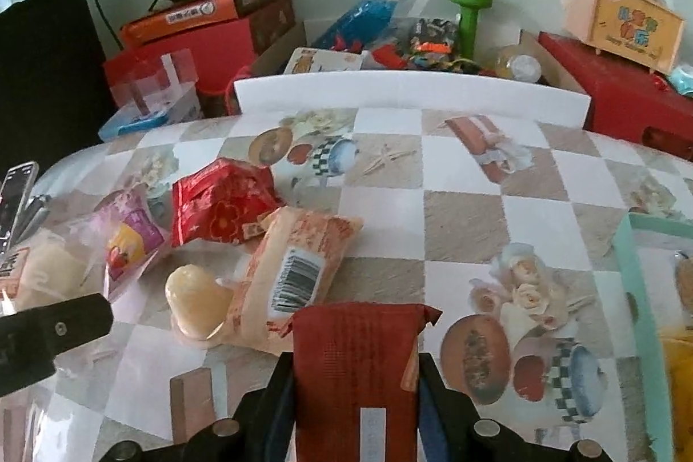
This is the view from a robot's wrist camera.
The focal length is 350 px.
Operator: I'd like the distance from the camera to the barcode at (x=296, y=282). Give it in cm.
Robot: 17.0 centimetres
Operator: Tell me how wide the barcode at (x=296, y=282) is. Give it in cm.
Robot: 2.0 centimetres
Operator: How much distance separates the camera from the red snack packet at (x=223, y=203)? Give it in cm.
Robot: 21.0 centimetres
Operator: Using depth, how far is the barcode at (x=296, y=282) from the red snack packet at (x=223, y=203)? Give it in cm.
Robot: 8.3 centimetres
